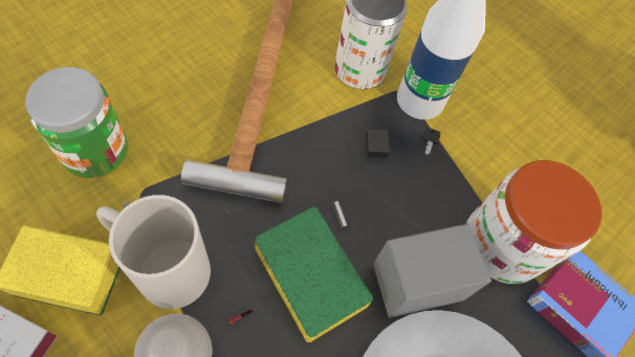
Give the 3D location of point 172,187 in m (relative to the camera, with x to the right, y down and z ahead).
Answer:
(-0.159, 0.010, 0.569)

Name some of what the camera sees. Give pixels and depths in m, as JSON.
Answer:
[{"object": "hammer", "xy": [252, 114], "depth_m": 0.589}, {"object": "block", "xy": [377, 143], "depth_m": 0.602}]

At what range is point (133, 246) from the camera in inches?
19.09

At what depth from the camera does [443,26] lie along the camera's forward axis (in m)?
0.508

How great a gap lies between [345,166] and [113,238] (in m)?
0.270

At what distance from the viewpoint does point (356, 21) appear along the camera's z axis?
1.802ft

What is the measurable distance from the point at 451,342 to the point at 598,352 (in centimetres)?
13.8

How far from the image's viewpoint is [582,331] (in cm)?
51.4

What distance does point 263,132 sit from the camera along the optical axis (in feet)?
2.002

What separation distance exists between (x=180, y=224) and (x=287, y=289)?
0.118 metres

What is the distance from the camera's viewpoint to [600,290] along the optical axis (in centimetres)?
53.4

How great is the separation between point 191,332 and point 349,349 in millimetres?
155

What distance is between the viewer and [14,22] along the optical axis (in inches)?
25.52

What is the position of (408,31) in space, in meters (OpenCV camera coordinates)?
(0.122, -0.198, 0.699)

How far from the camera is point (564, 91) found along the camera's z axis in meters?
0.677
